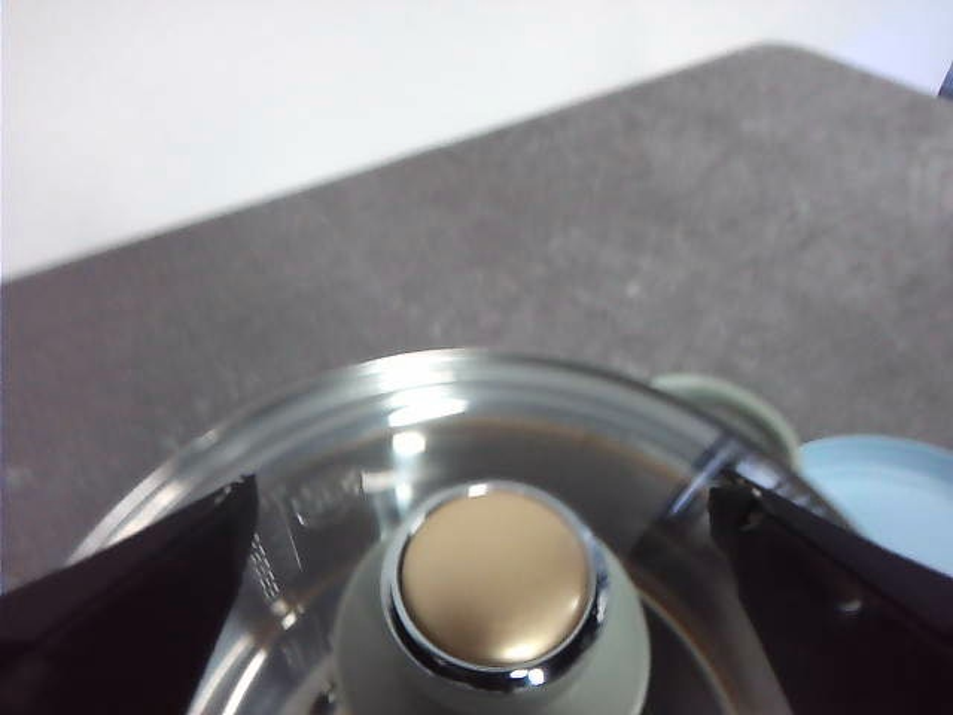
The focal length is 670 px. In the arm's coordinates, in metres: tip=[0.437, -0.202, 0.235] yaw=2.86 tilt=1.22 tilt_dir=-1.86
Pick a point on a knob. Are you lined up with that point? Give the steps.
Knob: at (499, 589)
Going straight down, the gripper lands at: (493, 585)
Error right in the image: about 0.001 m
Error up in the image: about -0.001 m
Image right, in the arm's axes = (cos(yaw), sin(yaw)) = (cos(2.86), sin(2.86)) = (-0.961, 0.278)
Image up, in the arm's axes = (-sin(yaw), cos(yaw)) = (-0.278, -0.961)
Move = error right * image right + error up * image up = 0.001 * (-0.961, 0.278) + (-0.001) * (-0.278, -0.961) = (-0.001, 0.001) m
Target = tip + move = (0.437, -0.202) + (-0.001, 0.001) = (0.436, -0.201) m
Length of the move = sqrt((-0.001)^2 + 0.001^2) = 0.001 m
Lined up (within 0.02 m)? 0.001 < 0.02, so yes
